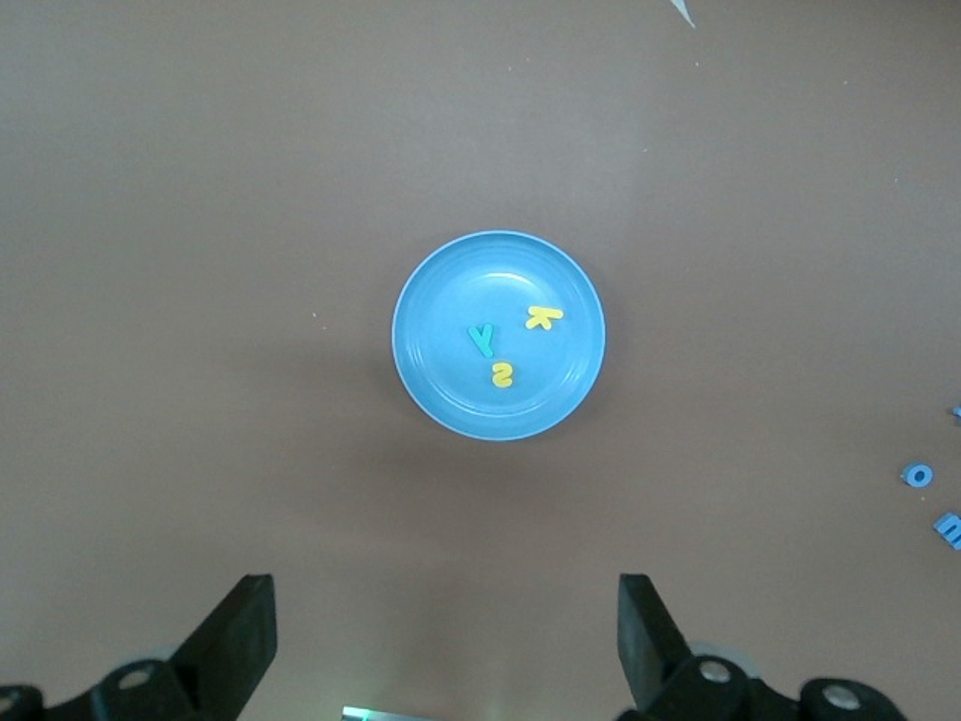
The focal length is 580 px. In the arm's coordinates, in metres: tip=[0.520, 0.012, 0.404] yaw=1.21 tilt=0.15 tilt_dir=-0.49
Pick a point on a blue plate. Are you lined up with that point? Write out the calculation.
Blue plate: pixel (556, 376)
Going straight down, the gripper lands at: (482, 331)
Gap right in the image ≈ 0.072 m
Gap up in the image ≈ -0.046 m
Image right, in the arm's axes = (cos(yaw), sin(yaw)) = (cos(1.21), sin(1.21)) = (0.353, 0.936)
Image up, in the arm's axes = (-sin(yaw), cos(yaw)) = (-0.936, 0.353)
Move = gap right × image right + gap up × image up = 0.072 × (0.353, 0.936) + (-0.046) × (-0.936, 0.353) = (0.068, 0.051) m
Target = tip + move = (0.520, 0.012) + (0.068, 0.051) = (0.588, 0.063) m
Distance to move = √(0.068² + 0.051²) = 0.085 m
Lined up (within 0.02 m)? 0.085 ≥ 0.02, so no
